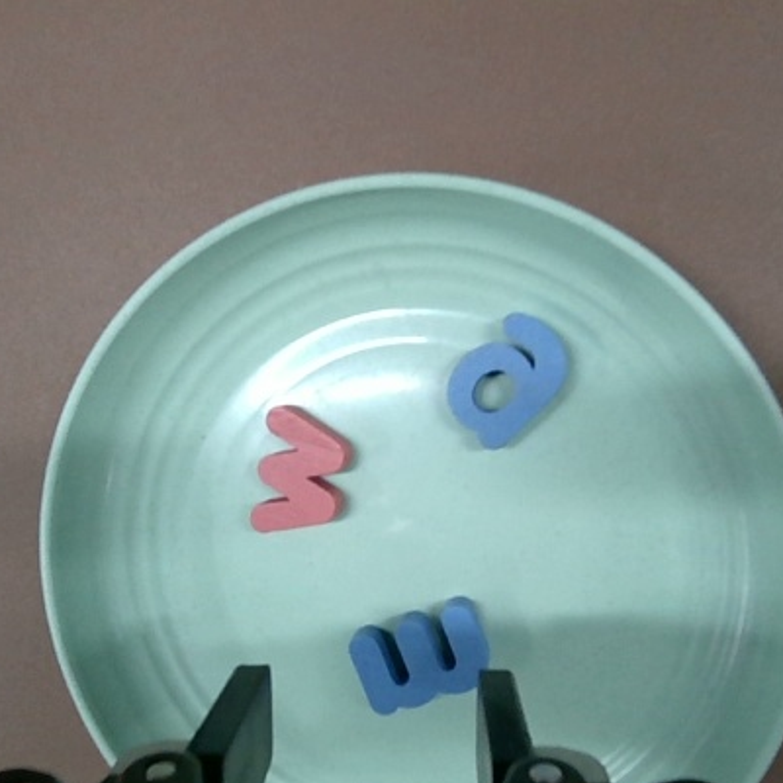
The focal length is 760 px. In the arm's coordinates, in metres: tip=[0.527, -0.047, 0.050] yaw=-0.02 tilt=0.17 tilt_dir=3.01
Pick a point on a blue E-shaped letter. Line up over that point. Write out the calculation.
Blue E-shaped letter: at (417, 652)
Going straight down, the gripper lands at: (410, 656)
Error right in the picture: about 0.002 m
Error up in the picture: about 0.001 m
Picture right, in the arm's axes = (cos(yaw), sin(yaw)) = (cos(-0.02), sin(-0.02)) = (1.000, -0.020)
Picture up, in the arm's axes = (-sin(yaw), cos(yaw)) = (0.020, 1.000)
Move = error right * picture right + error up * picture up = 0.002 * (1.000, -0.020) + 0.001 * (0.020, 1.000) = (0.002, 0.001) m
Target = tip + move = (0.527, -0.047) + (0.002, 0.001) = (0.529, -0.046) m
Length of the move = sqrt(0.002^2 + 0.001^2) = 0.002 m
Lined up already (within 0.02 m)? 0.002 < 0.02, so yes
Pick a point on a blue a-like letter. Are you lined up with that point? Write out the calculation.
Blue a-like letter: at (511, 382)
Going straight down, the gripper lands at: (410, 656)
Error right in the picture: about 0.029 m
Error up in the picture: about 0.075 m
Picture right, in the arm's axes = (cos(yaw), sin(yaw)) = (cos(-0.02), sin(-0.02)) = (1.000, -0.020)
Picture up, in the arm's axes = (-sin(yaw), cos(yaw)) = (0.020, 1.000)
Move = error right * picture right + error up * picture up = 0.029 * (1.000, -0.020) + 0.075 * (0.020, 1.000) = (0.031, 0.074) m
Target = tip + move = (0.527, -0.047) + (0.031, 0.074) = (0.558, 0.027) m
Length of the move = sqrt(0.031^2 + 0.074^2) = 0.080 m
Lined up (within 0.02 m)? 0.080 >= 0.02, so no
